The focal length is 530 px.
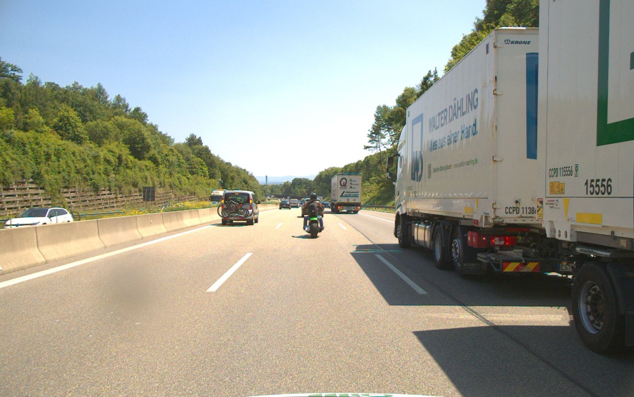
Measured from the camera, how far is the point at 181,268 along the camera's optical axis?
11414 mm

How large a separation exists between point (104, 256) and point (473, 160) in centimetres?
947

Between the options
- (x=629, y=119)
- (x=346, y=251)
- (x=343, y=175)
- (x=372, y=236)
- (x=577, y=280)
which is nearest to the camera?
(x=629, y=119)

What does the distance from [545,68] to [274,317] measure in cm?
500

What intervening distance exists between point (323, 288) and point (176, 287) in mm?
2461

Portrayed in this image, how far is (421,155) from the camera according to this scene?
1367 centimetres

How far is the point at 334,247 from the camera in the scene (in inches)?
656

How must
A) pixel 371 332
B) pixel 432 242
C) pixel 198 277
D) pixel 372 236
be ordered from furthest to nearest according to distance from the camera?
1. pixel 372 236
2. pixel 432 242
3. pixel 198 277
4. pixel 371 332

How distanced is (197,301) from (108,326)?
1.67m

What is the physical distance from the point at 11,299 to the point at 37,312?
3.99ft

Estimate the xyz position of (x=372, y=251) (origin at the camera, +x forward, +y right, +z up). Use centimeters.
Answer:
(1517, 144, -153)

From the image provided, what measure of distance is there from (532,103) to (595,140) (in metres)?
2.23

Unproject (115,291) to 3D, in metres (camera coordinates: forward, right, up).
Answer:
(8.64, -3.35, -1.49)

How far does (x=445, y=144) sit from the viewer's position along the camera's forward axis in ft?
36.5

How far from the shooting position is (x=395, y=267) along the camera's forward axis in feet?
38.7

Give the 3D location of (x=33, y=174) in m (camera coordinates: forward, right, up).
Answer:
(57.12, -30.95, 2.14)

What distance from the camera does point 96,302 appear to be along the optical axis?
779cm

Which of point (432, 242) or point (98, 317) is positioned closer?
point (98, 317)

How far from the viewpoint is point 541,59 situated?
24.8 feet

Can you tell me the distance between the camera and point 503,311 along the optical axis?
7.29 m

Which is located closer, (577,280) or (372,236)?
(577,280)

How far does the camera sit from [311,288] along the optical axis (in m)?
8.94

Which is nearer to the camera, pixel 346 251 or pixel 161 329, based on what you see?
pixel 161 329
